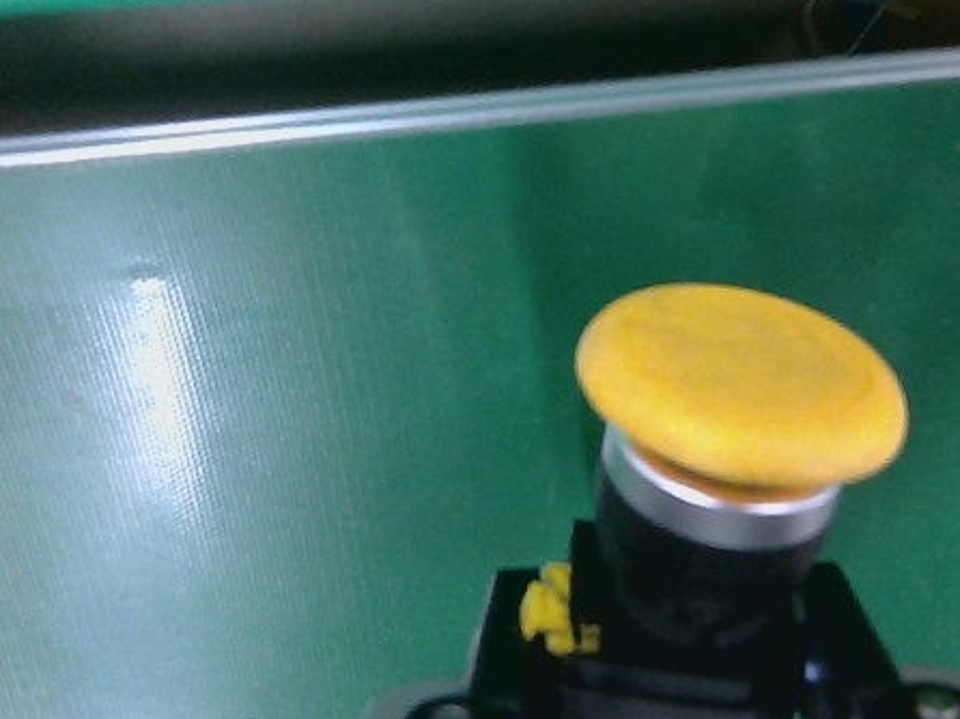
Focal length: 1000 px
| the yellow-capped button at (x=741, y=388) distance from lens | 0.133 m. |
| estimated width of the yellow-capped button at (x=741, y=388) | 0.045 m. |
